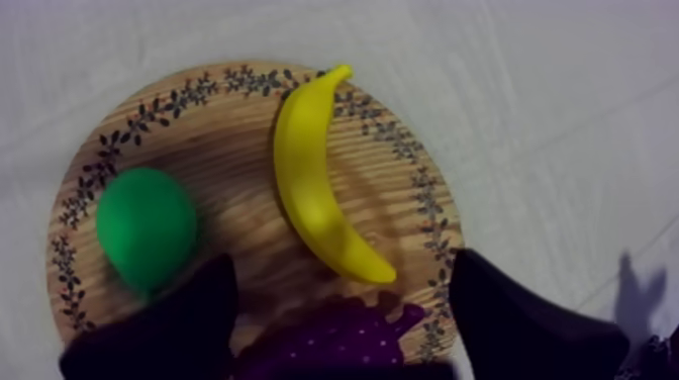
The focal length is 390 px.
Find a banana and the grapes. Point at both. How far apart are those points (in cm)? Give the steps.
Banana: pixel (307, 172), depth ≈ 24.9 cm
Grapes: pixel (338, 347), depth ≈ 23.9 cm
Difference in the image plane ≈ 11.4 cm
Depth difference = 24.9 - 23.9 = 1.0 cm
Straight-line distance = sqrt(difference in the image plane^2 + depth difference^2) = sqrt(11.4^2 + 1.0^2) = 11.4 cm
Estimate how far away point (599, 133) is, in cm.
35.5
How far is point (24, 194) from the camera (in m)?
0.238
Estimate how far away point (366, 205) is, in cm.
29.3
